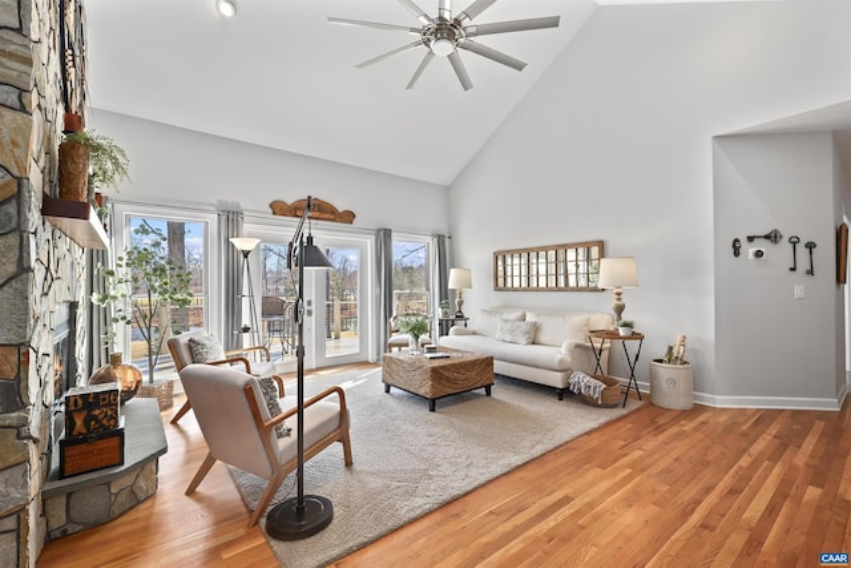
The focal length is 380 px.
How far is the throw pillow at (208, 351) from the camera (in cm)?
354.6
